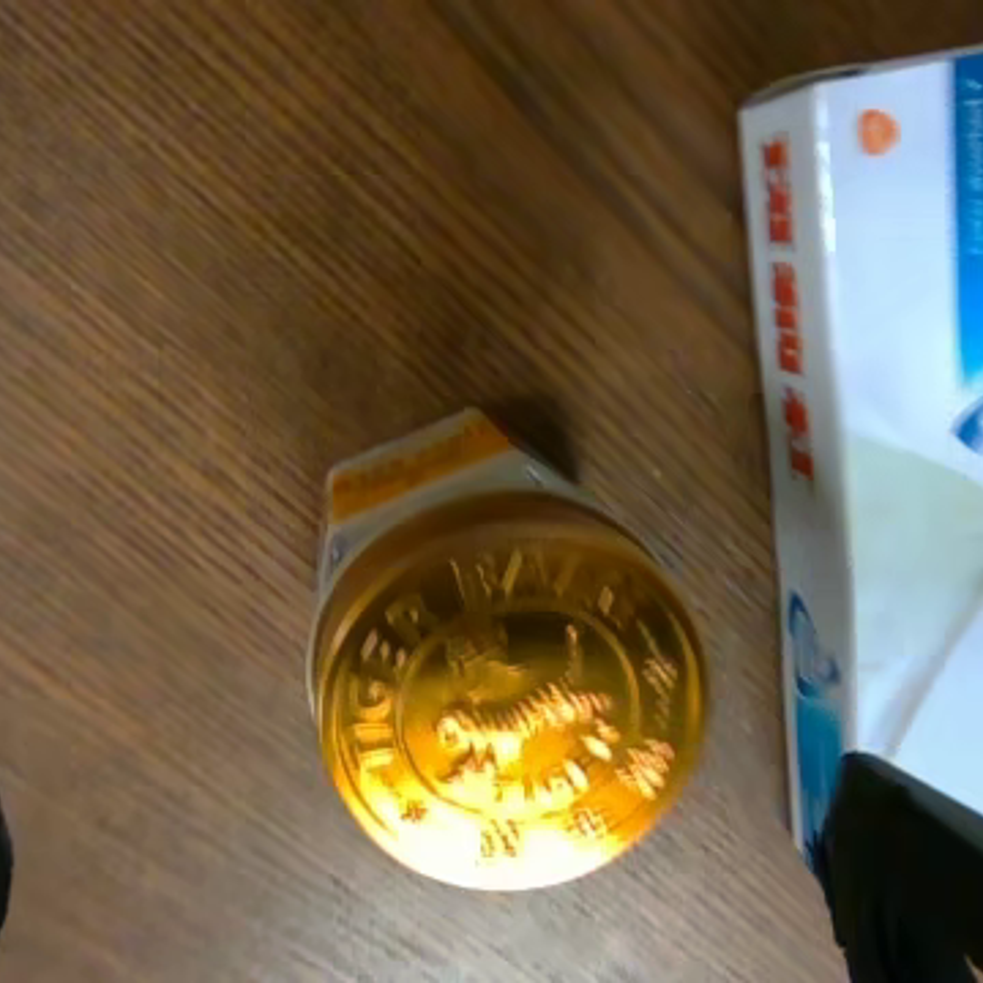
offset from gripper axis to the gold-capped jar:
right by 0.4 inches / up by 0.8 inches
